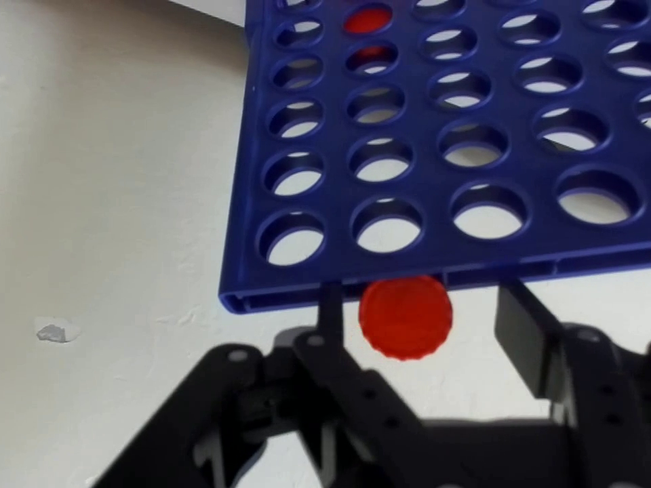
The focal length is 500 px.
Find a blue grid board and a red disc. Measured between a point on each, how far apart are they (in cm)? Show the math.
Blue grid board: pixel (572, 66), depth ~ 19.9 cm
Red disc: pixel (407, 314), depth ~ 16.3 cm
Offset across the image ~ 11.8 cm
Depth offset = 19.9 - 16.3 = 3.6 cm
Straight-line distance = sqrt(offset across the image**2 + depth offset**2) = sqrt(11.8**2 + 3.6**2) = 12.3 cm
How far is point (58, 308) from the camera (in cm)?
26.0
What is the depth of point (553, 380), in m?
0.127
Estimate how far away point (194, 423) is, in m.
0.093
